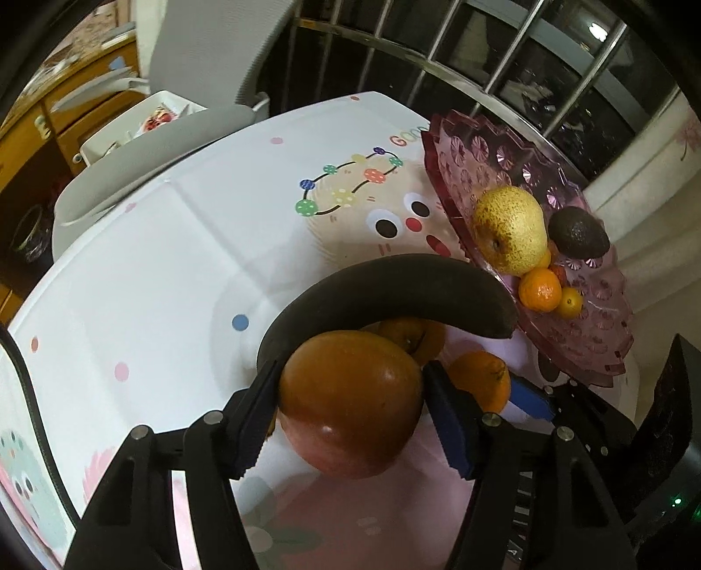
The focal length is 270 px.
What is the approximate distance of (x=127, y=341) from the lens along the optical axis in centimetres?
12.8

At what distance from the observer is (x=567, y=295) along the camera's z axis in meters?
0.175

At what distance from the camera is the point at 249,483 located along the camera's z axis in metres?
0.117

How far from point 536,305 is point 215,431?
0.742ft

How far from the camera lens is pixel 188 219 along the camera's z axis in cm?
17.0

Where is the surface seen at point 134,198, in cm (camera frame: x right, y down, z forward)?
(-18.4, -8.5, 16.5)

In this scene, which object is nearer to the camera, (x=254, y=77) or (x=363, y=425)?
(x=363, y=425)

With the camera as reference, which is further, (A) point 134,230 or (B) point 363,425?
(A) point 134,230

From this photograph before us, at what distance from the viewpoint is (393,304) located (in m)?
0.123

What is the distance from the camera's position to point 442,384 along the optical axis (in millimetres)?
96

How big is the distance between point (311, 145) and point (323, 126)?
1.74 inches

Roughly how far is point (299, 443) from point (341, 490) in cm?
6.1

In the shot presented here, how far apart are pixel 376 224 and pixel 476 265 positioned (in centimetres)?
9.8

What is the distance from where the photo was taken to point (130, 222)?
6.18 inches

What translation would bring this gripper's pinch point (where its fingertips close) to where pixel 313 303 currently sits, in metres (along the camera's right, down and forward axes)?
(-0.018, -0.032, 0.005)

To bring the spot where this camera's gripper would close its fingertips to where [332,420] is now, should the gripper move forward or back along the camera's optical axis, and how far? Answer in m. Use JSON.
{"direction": "back", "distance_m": 0.042}

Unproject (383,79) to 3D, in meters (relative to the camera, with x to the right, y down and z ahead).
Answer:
(0.067, -0.426, 0.396)

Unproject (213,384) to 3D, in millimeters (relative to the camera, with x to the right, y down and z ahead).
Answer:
(-77, 50, 135)

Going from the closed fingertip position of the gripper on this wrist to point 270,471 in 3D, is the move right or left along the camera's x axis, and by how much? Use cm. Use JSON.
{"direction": "left", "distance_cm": 4.3}

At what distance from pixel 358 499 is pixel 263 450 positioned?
0.204 feet

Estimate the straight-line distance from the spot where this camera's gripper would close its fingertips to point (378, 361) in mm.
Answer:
36

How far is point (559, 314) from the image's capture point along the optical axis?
184 millimetres

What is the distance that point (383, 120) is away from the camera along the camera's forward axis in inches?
10.95

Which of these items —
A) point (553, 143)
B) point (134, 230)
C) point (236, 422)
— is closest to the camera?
point (236, 422)

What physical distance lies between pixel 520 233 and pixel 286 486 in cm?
21.7

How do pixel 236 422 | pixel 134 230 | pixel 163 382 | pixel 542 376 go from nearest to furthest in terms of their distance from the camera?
pixel 236 422 < pixel 163 382 < pixel 134 230 < pixel 542 376
